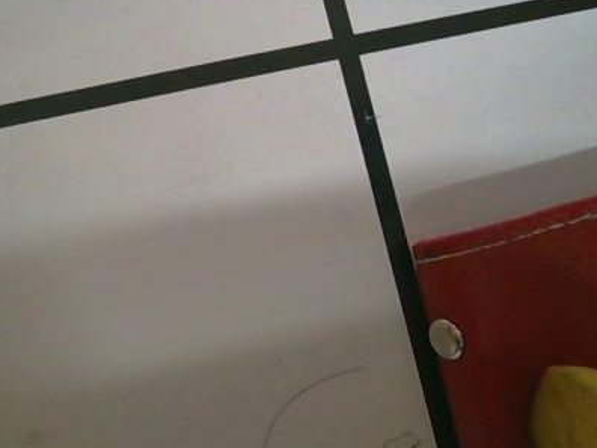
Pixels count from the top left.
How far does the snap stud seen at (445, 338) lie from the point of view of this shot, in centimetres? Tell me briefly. In this image, the depth of the snap stud seen at (445, 338) is roughly 10.0 centimetres.
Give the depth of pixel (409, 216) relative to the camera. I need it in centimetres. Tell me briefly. From where the picture was taken, pixel (409, 216) is about 10.9 centimetres away.
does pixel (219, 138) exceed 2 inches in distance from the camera Yes
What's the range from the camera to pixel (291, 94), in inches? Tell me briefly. The estimated depth of pixel (291, 94) from the camera is 4.2 inches.
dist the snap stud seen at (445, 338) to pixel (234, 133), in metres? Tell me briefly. The Euclidean distance from the snap stud seen at (445, 338) to pixel (234, 133) measures 0.049 metres.
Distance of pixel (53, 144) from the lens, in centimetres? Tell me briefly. Looking through the camera, pixel (53, 144) is about 9.8 centimetres away.
